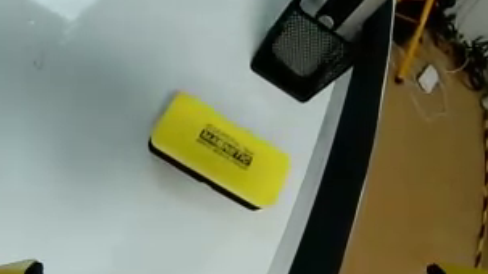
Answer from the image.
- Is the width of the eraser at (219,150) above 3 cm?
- yes
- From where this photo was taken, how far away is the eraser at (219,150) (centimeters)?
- approx. 26.4 cm
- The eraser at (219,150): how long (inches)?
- approx. 4.5 in
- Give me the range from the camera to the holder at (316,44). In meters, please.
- approx. 0.276 m
